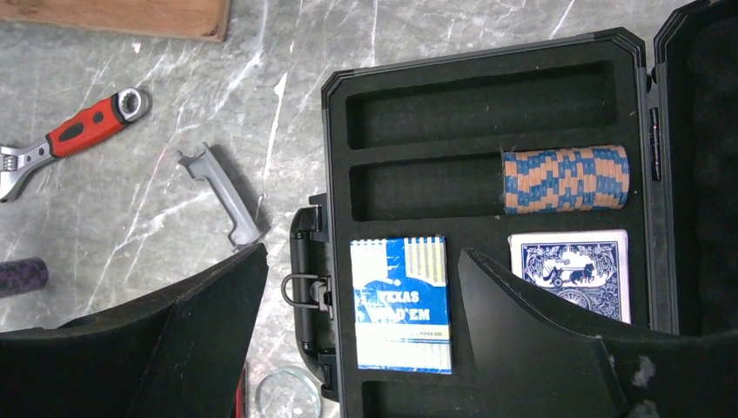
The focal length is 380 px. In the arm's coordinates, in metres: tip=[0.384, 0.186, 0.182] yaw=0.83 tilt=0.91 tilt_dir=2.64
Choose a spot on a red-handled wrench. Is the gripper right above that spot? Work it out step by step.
Red-handled wrench: at (98, 122)
Spot straight below the gripper: (415, 236)
Error right in the picture ≈ -0.340 m
Error up in the picture ≈ 0.108 m
Picture right, in the arm's axes = (cos(yaw), sin(yaw)) = (cos(0.83), sin(0.83)) = (0.675, 0.738)
Picture up, in the arm's axes = (-sin(yaw), cos(yaw)) = (-0.738, 0.675)
Move = error right * picture right + error up * picture up = -0.340 * (0.675, 0.738) + 0.108 * (-0.738, 0.675) = (-0.309, -0.178) m
Target = tip + move = (0.384, 0.186) + (-0.309, -0.178) = (0.075, 0.008) m
Distance to move = sqrt((-0.309)^2 + (-0.178)^2) = 0.357 m
Lined up (within 0.02 m)? 0.357 >= 0.02, so no
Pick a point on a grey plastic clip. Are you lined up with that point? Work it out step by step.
Grey plastic clip: at (204, 167)
Spot straight below the gripper: (415, 236)
Error right in the picture ≈ -0.218 m
Error up in the picture ≈ 0.059 m
Picture right, in the arm's axes = (cos(yaw), sin(yaw)) = (cos(0.83), sin(0.83)) = (0.675, 0.738)
Picture up, in the arm's axes = (-sin(yaw), cos(yaw)) = (-0.738, 0.675)
Move = error right * picture right + error up * picture up = -0.218 * (0.675, 0.738) + 0.059 * (-0.738, 0.675) = (-0.191, -0.121) m
Target = tip + move = (0.384, 0.186) + (-0.191, -0.121) = (0.193, 0.065) m
Distance to move = sqrt((-0.191)^2 + (-0.121)^2) = 0.226 m
Lined up (within 0.02 m)? 0.226 >= 0.02, so no
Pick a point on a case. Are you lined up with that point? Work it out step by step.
Case: at (424, 117)
Spot straight below the gripper: (415, 236)
Error right in the picture ≈ 0.000 m
Error up in the picture ≈ 0.086 m
Picture right, in the arm's axes = (cos(yaw), sin(yaw)) = (cos(0.83), sin(0.83)) = (0.675, 0.738)
Picture up, in the arm's axes = (-sin(yaw), cos(yaw)) = (-0.738, 0.675)
Move = error right * picture right + error up * picture up = 0.000 * (0.675, 0.738) + 0.086 * (-0.738, 0.675) = (-0.063, 0.058) m
Target = tip + move = (0.384, 0.186) + (-0.063, 0.058) = (0.321, 0.244) m
Distance to move = sqrt((-0.063)^2 + 0.058^2) = 0.086 m
Lined up (within 0.02 m)? 0.086 >= 0.02, so no
